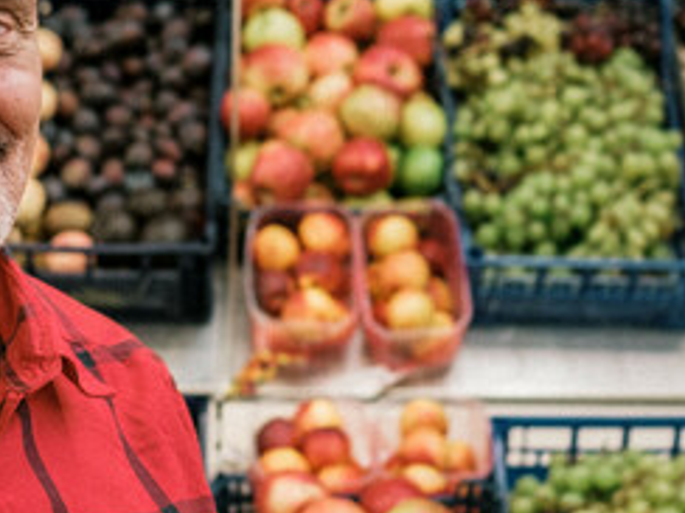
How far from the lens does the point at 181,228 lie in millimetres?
2807

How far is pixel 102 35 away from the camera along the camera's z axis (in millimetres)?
3200

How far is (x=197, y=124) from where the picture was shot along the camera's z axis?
9.98 feet

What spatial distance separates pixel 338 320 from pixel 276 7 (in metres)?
0.95

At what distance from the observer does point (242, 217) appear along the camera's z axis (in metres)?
3.07

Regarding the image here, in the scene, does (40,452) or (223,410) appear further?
(223,410)

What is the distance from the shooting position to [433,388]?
2.91 meters

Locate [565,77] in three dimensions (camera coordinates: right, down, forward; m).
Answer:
(0.52, -0.42, 3.28)

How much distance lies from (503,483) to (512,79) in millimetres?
1028

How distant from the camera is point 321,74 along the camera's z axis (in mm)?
3313

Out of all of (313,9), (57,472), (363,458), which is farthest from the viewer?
(313,9)

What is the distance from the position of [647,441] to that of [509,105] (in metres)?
0.81

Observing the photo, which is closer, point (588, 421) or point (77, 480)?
point (77, 480)

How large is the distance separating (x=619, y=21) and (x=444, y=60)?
1.44 ft

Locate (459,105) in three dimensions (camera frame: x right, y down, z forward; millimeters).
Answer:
(278, -366, 3332)

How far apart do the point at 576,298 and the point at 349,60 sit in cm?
81

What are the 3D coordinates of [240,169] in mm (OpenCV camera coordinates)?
(-234, -198, 3113)

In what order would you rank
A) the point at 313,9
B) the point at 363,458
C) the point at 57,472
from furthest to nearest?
the point at 313,9
the point at 363,458
the point at 57,472

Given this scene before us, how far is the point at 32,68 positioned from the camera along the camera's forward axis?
4.31 ft

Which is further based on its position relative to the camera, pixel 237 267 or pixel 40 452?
pixel 237 267

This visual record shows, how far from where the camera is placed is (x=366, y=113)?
3.14m

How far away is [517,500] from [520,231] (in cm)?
59

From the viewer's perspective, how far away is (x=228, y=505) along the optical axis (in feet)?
8.88
